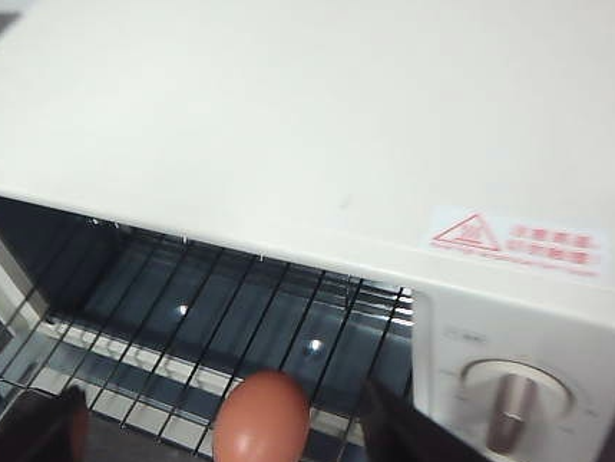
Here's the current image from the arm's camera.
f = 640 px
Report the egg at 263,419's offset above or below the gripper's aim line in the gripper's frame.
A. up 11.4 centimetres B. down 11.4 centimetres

B

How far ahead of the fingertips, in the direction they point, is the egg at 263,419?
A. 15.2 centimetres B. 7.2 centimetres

A

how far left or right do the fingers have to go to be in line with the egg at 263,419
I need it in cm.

Right 1.9 centimetres

